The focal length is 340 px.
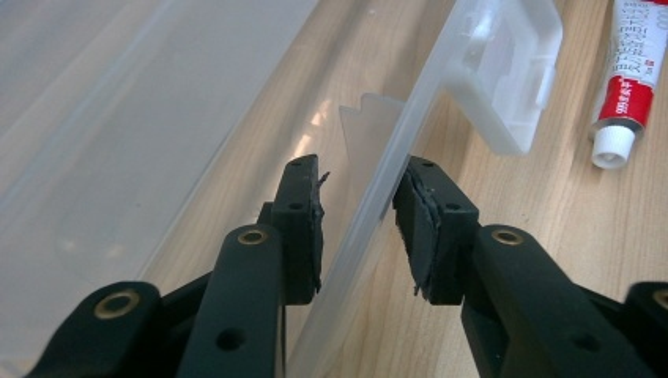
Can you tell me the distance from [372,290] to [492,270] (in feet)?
0.341

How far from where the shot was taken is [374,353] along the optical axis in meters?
0.152

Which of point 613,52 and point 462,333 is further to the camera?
point 613,52

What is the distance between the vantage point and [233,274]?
6.4cm

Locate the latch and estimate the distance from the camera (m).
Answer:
(547, 87), 0.137 m

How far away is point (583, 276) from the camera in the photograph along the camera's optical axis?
6.07 inches

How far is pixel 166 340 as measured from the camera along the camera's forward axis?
2.45 inches

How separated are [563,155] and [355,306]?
0.134m

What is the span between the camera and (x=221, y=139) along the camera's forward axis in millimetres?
208

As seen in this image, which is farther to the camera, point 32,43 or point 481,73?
point 32,43

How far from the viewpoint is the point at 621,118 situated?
16.1cm

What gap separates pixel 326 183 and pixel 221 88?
0.333 feet

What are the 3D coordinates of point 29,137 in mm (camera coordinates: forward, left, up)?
(227, 204, 35)

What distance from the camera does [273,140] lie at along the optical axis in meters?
0.204

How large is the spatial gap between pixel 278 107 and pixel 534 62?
13.9 cm

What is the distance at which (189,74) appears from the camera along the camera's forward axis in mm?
233

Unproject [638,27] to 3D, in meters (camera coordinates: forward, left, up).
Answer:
(0.187, -0.167, 0.089)
